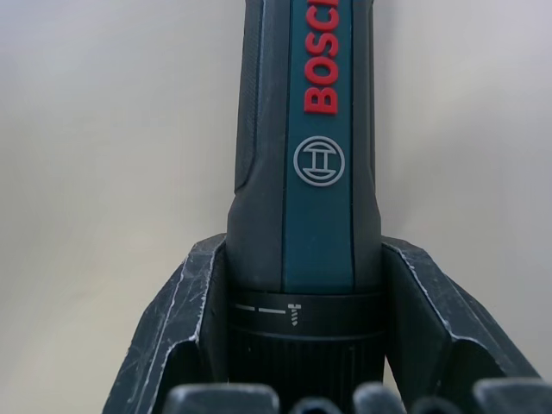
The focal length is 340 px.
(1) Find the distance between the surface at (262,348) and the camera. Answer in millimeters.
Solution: 73 mm
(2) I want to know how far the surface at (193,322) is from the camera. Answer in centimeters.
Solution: 6.0 cm
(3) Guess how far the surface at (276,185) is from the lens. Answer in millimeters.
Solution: 77 mm
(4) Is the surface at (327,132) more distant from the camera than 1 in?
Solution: yes
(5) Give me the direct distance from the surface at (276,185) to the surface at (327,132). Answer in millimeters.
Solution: 17 mm
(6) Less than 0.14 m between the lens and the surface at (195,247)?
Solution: yes
